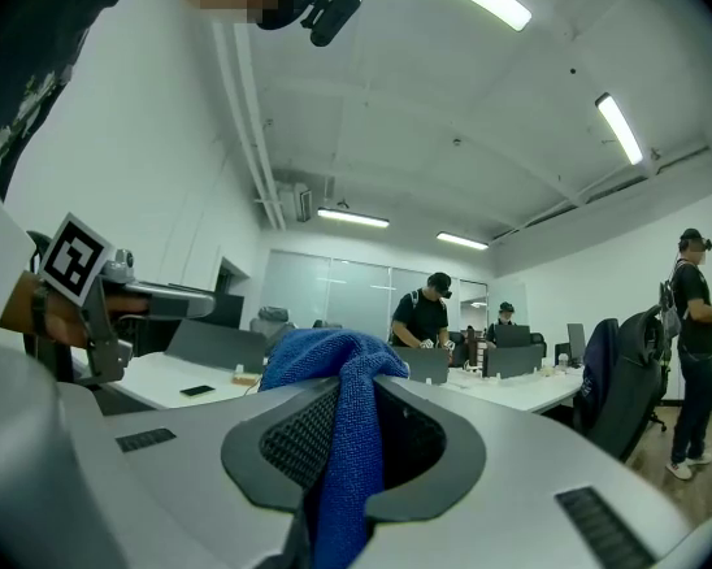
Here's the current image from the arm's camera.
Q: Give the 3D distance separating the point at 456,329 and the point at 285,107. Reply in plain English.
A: Best guess: 4.61 meters.
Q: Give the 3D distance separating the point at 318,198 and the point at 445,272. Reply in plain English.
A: Best guess: 2.94 meters.
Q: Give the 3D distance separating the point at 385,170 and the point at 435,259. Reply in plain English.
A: Best guess: 2.05 meters.
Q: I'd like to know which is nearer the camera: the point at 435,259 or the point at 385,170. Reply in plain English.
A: The point at 385,170, I think.
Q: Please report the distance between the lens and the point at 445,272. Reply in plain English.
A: About 3.88 meters.
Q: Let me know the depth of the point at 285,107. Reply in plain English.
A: The depth is 1.77 meters.
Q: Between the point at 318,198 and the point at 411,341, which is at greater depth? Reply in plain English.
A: The point at 318,198.
